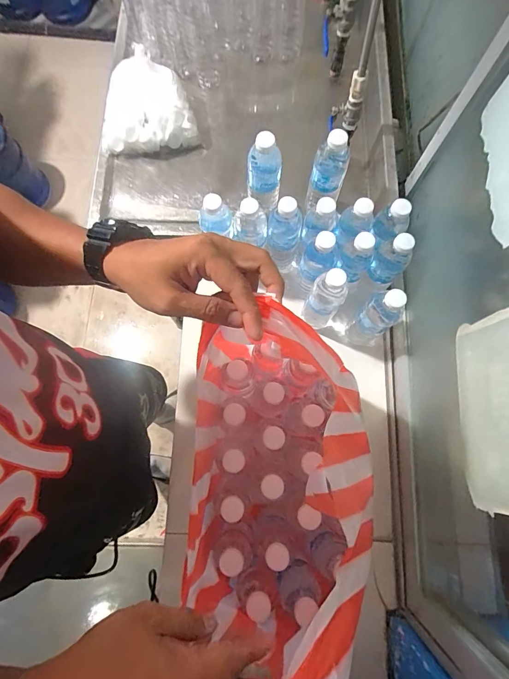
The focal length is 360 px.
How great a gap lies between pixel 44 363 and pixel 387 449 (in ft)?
2.03

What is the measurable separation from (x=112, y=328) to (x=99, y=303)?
129 mm

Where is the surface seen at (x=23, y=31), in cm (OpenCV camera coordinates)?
(-123.7, -164.9, 192.6)

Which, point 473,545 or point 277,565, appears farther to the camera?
point 473,545

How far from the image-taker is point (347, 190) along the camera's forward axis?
31.35 inches

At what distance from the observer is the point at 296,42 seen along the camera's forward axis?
0.88 meters

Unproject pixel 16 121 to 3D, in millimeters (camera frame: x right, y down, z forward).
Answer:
(-1198, -1099, 1811)

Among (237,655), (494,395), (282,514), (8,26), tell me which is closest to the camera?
(237,655)

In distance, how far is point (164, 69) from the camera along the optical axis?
31.10 inches

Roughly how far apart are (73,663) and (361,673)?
533 millimetres

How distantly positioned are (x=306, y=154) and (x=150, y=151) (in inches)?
15.34

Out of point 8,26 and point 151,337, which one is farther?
point 8,26

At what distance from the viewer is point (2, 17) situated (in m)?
1.87

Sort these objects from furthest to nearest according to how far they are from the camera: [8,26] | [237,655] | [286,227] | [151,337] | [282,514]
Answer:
[8,26]
[151,337]
[286,227]
[282,514]
[237,655]

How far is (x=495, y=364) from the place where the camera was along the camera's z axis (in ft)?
1.45

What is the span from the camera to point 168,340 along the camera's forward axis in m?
1.69

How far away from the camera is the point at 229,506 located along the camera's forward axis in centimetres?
49.3

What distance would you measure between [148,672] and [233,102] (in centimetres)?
102.6

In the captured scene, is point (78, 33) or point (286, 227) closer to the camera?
point (286, 227)

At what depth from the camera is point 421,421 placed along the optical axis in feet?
2.11

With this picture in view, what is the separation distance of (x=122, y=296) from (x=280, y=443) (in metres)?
1.39

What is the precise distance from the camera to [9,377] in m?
0.32

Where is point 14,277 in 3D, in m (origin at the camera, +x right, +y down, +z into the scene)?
(-0.268, -0.069, 0.401)
